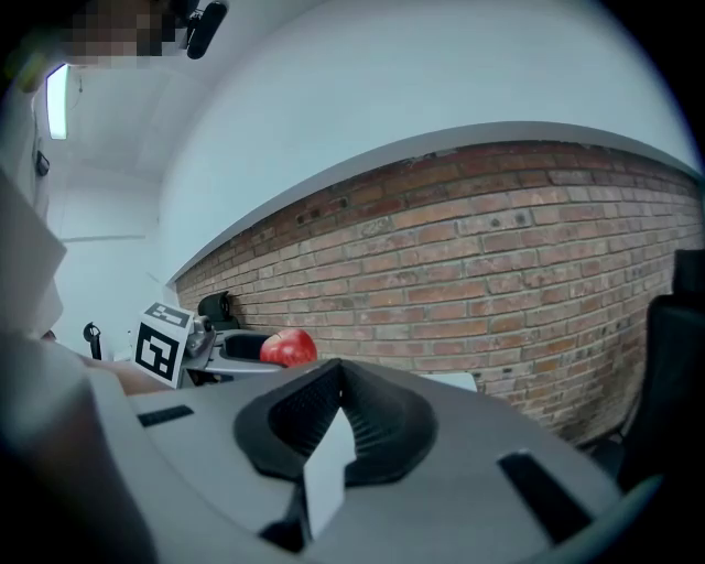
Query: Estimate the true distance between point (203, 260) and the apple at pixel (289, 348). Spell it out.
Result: One hundred thirty-seven centimetres.
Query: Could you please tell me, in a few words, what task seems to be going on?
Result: Possibly reaching for an apple.
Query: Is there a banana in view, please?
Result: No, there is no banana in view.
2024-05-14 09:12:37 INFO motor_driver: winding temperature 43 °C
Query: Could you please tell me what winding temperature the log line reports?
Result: The log line reports a winding temperature of 43 °C.
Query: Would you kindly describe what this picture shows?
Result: A fisheye view from a gripper shows its grey and black body in front, a red apple and a black-and-white marker cube beyond it, and a brick wall below a white upper wall.
